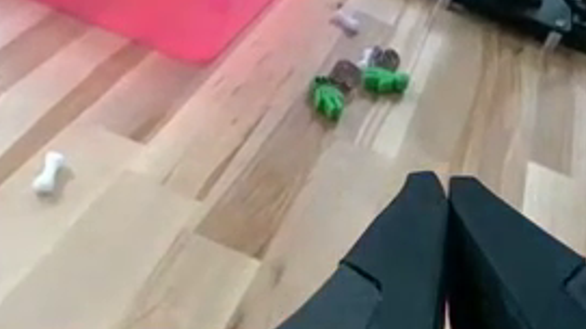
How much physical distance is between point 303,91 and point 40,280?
216 millimetres

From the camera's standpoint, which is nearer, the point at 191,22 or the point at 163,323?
the point at 163,323

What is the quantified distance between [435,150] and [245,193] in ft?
0.467

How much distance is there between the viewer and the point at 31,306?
12.93 inches

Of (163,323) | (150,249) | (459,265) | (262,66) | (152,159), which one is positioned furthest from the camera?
(262,66)

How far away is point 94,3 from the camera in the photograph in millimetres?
475

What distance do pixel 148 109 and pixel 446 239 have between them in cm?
37.5

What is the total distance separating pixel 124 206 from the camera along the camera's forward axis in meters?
0.380

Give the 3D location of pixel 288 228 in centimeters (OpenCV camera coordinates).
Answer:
(-0.1, 3.4, 39.3)

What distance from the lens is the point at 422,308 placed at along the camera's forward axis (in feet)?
0.215

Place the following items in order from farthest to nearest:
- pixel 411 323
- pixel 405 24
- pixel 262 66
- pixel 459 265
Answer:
pixel 405 24
pixel 262 66
pixel 459 265
pixel 411 323

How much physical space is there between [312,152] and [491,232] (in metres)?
0.362

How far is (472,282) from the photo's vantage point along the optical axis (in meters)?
0.082

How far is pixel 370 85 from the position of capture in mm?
505

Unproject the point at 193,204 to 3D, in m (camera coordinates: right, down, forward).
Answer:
(-0.052, 0.020, 0.390)

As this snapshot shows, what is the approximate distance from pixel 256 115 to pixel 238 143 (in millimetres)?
31

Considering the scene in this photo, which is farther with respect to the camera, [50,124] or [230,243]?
[50,124]

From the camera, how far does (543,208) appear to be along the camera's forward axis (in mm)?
448

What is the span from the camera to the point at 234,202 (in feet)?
1.307

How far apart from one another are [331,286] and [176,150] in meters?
0.356

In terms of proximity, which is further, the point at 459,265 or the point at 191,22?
the point at 191,22

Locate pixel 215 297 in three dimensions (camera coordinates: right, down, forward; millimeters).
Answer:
(-36, 63, 351)

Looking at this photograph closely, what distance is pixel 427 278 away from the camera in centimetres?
7.1
